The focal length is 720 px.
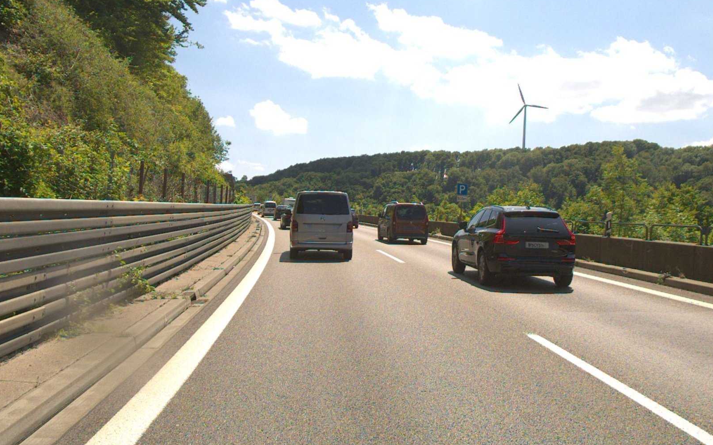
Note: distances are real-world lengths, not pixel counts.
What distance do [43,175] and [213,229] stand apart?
1047cm

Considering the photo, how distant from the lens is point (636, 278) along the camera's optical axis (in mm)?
16841

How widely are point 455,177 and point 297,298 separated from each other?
89.9 ft

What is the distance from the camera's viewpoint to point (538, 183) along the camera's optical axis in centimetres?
5213

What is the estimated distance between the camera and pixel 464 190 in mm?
38299

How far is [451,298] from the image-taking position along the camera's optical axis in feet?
41.2

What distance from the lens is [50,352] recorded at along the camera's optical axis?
677 centimetres

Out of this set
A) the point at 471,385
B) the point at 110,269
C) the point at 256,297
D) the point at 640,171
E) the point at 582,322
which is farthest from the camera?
the point at 640,171

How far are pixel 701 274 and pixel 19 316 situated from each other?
13.6 meters

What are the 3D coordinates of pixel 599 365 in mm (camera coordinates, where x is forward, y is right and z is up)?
(7209, 2438, -1366)

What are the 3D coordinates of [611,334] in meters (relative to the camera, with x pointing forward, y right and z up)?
(9.10, 3.24, -1.36)

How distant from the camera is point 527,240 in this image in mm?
13764

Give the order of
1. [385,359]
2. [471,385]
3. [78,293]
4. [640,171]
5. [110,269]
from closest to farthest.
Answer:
1. [471,385]
2. [385,359]
3. [78,293]
4. [110,269]
5. [640,171]

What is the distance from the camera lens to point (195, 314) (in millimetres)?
10114

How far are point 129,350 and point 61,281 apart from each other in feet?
3.38

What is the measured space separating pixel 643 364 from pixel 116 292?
6.56 meters

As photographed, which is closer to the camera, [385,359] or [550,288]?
[385,359]

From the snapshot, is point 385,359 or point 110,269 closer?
point 385,359

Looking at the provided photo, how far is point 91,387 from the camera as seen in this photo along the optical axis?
6.17 m

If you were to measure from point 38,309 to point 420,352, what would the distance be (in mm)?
3848

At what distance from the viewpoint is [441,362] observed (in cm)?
717

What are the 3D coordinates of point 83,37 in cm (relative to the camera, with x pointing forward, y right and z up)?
(2536, -969, 626)
